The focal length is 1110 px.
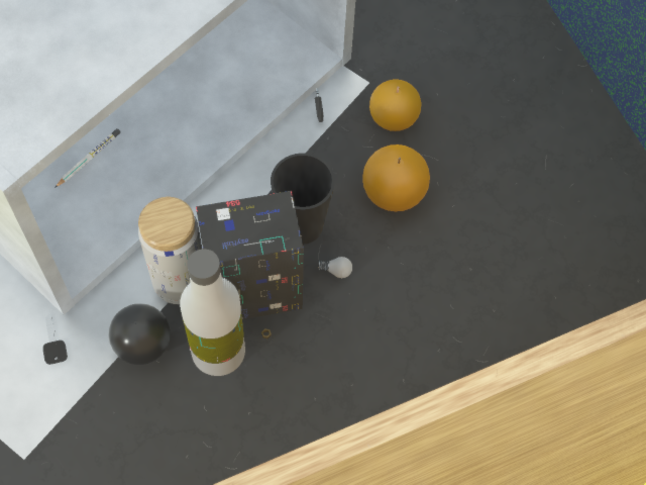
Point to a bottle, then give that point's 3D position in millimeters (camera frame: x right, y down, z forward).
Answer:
[212, 316], at (-108, 73, 1089)

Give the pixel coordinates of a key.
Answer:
(54,346)

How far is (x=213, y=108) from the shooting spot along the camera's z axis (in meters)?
1.358

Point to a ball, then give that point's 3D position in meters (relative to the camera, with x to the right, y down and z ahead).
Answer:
[139, 333], at (-0.194, 0.097, 1.177)

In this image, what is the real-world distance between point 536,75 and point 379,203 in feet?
0.957

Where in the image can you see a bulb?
(337,267)

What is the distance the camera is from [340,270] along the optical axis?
4.142ft

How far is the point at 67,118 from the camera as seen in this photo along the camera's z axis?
102.5cm

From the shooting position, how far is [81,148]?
4.361 feet

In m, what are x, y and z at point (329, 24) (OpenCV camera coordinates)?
(0.008, -0.265, 1.358)

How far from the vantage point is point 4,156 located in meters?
1.006

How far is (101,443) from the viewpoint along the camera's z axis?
119.1cm

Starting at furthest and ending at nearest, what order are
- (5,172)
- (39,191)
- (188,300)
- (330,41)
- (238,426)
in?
(330,41) → (39,191) → (238,426) → (188,300) → (5,172)

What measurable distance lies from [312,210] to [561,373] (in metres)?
0.449

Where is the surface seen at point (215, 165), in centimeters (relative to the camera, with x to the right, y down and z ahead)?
(-12.8, -9.2, 132.3)

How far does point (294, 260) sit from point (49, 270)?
256mm

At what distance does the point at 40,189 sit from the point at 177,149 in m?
0.167

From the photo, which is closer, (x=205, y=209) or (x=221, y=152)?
(x=205, y=209)

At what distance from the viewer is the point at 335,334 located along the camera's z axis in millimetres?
1251

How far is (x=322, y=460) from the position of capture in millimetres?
761

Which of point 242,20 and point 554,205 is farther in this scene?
point 242,20
